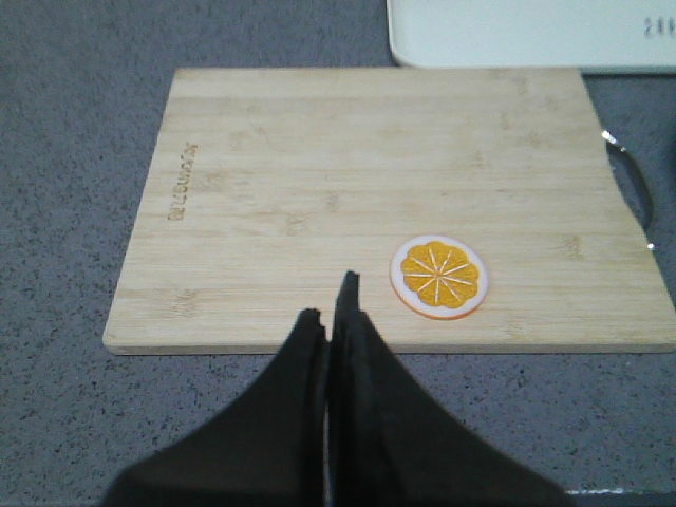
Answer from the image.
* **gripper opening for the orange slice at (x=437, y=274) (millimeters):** 57
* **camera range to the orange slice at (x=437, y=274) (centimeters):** 31.2
